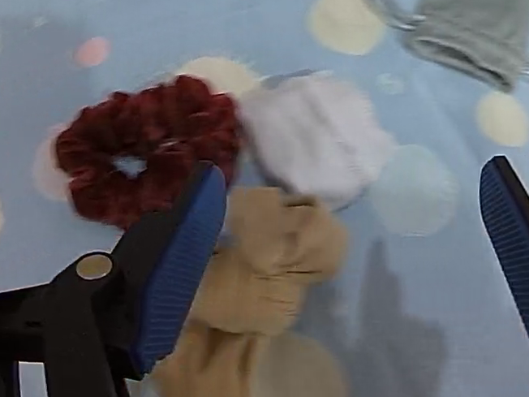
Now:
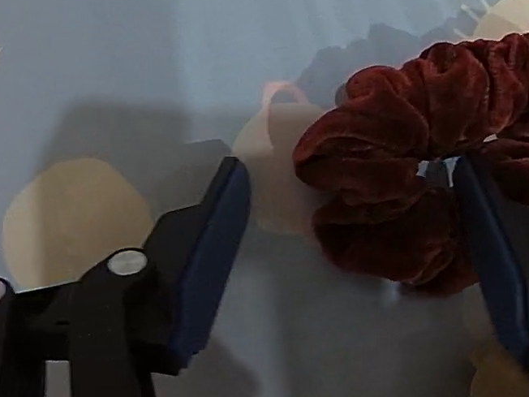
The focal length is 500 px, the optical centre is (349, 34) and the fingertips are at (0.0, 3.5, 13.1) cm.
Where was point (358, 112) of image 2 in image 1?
[73, 131]
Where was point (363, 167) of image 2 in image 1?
[76, 156]
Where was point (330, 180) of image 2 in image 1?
[71, 169]
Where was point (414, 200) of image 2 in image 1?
[108, 175]
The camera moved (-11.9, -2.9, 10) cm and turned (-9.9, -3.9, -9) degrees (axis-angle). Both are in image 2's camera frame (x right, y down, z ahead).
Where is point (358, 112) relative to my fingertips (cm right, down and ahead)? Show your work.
Same point in image 1: (73, 131)
Lens distortion: too large to triangulate
Depth by eye ≈ 11.3 cm
Right of the camera = (x − centre x) × depth ÷ focal length = (358 − 349) × 11.3 ÷ 500 = 0.2 cm
Down from the camera = (y − centre y) × depth ÷ focal length = (112 − 34) × 11.3 ÷ 500 = 1.8 cm
From the fingertips = (right, down, depth) − fingertips = (0.2, 1.8, 11.3) − (0.0, 3.5, 13.1) = (0.2, -1.7, -1.8) cm
Between the fingers? no
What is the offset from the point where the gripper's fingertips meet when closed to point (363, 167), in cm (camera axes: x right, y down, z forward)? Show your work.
Same point in image 1: (76, 156)
Lens distortion: too large to triangulate
Depth by eye ≈ 10.9 cm
Right of the camera = (x − centre x) × depth ÷ focal length = (363 − 349) × 10.9 ÷ 500 = 0.3 cm
Down from the camera = (y − centre y) × depth ÷ focal length = (167 − 34) × 10.9 ÷ 500 = 2.9 cm
From the fingertips = (right, down, depth) − fingertips = (0.3, 2.9, 10.9) − (0.0, 3.5, 13.1) = (0.3, -0.6, -2.2) cm
Between the fingers? maybe
